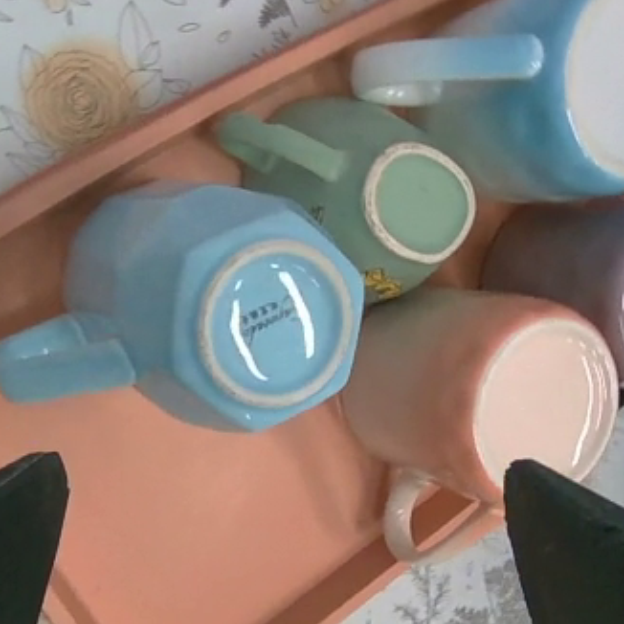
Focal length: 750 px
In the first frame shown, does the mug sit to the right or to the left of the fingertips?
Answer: Left.
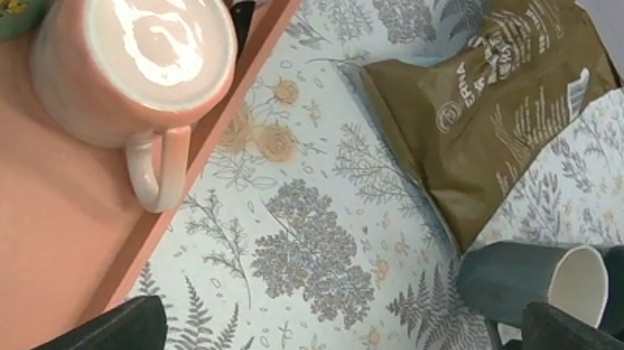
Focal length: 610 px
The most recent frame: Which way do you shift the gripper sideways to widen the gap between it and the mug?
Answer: Right.
